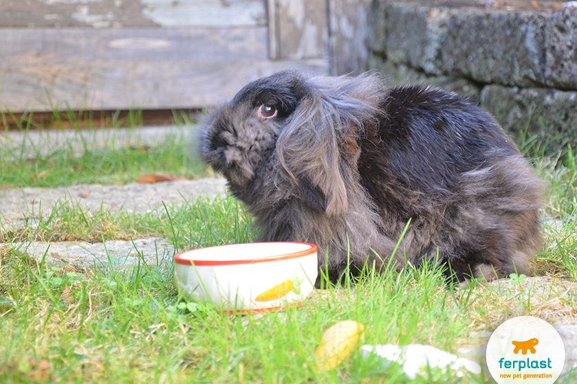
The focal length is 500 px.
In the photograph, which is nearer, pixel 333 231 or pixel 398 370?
pixel 398 370

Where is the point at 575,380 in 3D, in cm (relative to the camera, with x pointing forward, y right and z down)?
(117, 67, 44)

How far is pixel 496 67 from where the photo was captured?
130 inches

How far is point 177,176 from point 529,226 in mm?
2691

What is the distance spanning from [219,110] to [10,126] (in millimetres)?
3548

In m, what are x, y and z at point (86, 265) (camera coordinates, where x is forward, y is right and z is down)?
(2.07, -0.84, 0.31)

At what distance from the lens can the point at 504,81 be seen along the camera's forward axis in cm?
329

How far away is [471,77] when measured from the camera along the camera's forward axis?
11.9ft

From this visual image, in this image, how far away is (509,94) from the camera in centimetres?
328

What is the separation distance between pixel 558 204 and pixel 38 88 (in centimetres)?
425

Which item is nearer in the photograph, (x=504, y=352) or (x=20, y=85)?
(x=504, y=352)

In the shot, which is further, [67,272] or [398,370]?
[67,272]

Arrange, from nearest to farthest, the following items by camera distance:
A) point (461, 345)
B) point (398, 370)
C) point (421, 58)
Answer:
point (398, 370) < point (461, 345) < point (421, 58)

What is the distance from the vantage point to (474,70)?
352cm

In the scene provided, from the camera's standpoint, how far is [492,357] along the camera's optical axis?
1303mm

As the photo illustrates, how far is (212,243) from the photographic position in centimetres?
228

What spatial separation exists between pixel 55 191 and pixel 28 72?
156cm

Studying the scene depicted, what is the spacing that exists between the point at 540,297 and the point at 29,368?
4.97 ft

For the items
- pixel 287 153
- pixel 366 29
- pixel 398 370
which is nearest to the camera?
pixel 398 370

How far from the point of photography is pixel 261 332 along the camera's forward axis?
1.43m

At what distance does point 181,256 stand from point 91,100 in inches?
137

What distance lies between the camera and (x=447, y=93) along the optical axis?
6.66 ft

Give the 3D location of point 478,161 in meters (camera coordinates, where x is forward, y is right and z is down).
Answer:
(1.84, 0.70, -0.11)
